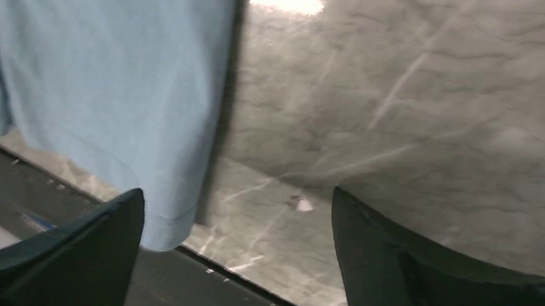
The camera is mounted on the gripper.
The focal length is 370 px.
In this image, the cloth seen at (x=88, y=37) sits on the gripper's left.
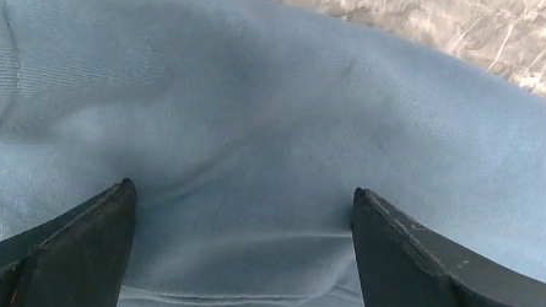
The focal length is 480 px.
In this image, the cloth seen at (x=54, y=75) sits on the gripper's left.
